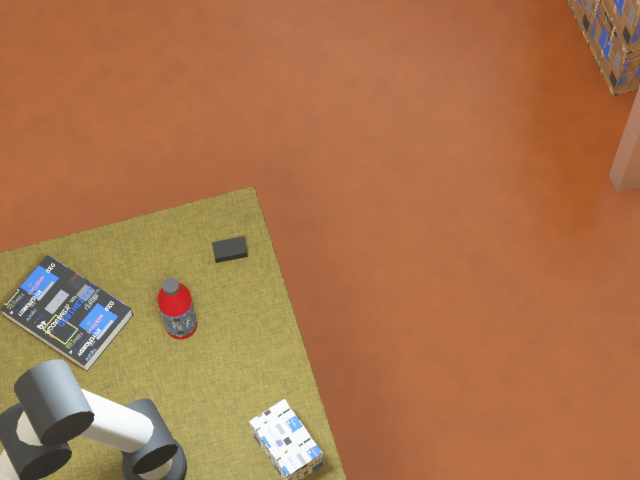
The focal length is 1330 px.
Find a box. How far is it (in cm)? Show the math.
Location: (286, 442)
Endpoints: (265, 411), (307, 473)
Span in pixels = √((307 - 265)² + (473 - 411)²) = 75 px
True span ≈ 13.6 cm
Distance = focal length · true span / span in pixels = 1330 · 13.6 / 75 = 241.2 cm
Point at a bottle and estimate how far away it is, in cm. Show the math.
Location: (177, 309)
Endpoints: (161, 312), (192, 304)
Span in pixels = √((192 - 161)² + (312 - 304)²) = 32 px
True span ≈ 5.9 cm
Distance = focal length · true span / span in pixels = 1330 · 5.9 / 32 = 245.2 cm
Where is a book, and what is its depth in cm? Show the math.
Location: (67, 312)
Endpoints: (23, 282), (111, 341)
Span in pixels = √((111 - 23)² + (341 - 282)²) = 106 px
True span ≈ 21.8 cm
Distance = focal length · true span / span in pixels = 1330 · 21.8 / 106 = 273.5 cm
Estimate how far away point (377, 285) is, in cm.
339.9
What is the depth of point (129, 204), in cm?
352.4
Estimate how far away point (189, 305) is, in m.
2.485
